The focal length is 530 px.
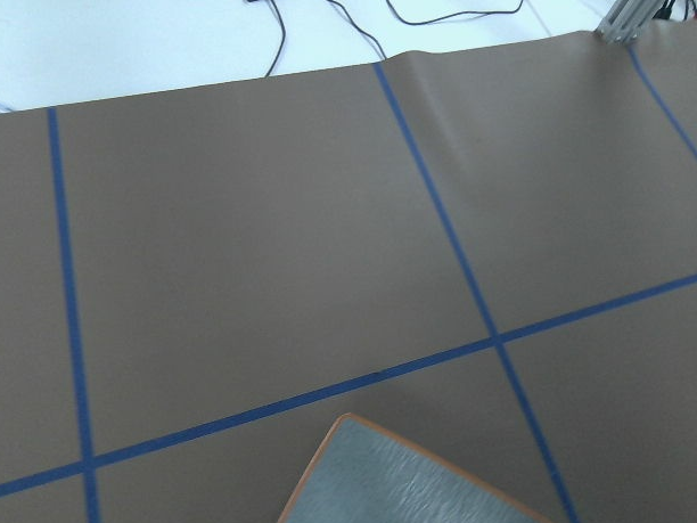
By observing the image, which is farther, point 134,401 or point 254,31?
point 254,31

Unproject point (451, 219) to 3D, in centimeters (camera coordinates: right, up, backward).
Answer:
(12.1, 5.0, -62.2)

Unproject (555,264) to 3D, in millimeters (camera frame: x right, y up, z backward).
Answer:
(241, -4, -616)

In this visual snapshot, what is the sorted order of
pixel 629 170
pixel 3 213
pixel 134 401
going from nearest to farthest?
pixel 134 401
pixel 3 213
pixel 629 170

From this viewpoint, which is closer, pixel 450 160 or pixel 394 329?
pixel 394 329

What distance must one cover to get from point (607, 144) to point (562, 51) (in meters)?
0.170

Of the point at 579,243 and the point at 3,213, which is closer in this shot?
the point at 3,213

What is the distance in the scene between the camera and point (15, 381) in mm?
471

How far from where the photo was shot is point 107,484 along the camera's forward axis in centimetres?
44.6

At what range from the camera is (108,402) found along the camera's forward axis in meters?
0.475

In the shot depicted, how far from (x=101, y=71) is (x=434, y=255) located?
21.59 inches

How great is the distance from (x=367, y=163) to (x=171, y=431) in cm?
36.5

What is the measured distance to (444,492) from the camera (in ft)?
1.401

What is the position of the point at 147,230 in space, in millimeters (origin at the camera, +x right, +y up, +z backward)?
(-211, 32, -556)

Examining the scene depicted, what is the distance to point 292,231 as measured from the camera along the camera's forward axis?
0.582 meters

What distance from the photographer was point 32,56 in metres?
0.753

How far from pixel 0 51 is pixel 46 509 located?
64.2cm

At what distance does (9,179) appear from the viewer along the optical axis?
21.97 inches

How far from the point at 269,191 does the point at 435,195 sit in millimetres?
197

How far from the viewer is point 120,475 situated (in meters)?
0.451

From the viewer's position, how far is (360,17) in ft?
2.917

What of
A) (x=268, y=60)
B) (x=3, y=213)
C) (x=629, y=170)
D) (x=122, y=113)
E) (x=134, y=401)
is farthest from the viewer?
(x=268, y=60)

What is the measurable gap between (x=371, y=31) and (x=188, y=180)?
0.465 metres
